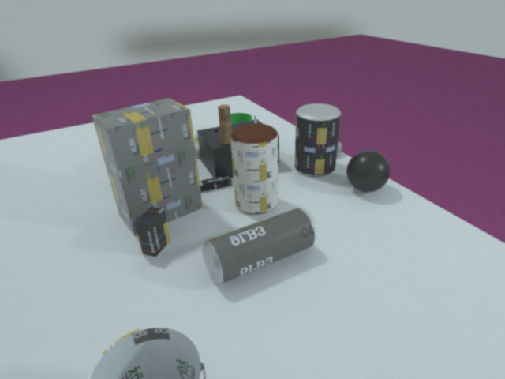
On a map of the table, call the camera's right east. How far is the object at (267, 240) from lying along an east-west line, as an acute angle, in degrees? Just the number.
29

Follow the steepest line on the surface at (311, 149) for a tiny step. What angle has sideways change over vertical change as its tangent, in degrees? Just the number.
0

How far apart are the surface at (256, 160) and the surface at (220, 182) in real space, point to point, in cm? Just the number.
13.1

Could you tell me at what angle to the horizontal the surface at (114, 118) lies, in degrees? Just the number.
0

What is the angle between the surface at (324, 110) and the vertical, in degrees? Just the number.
90

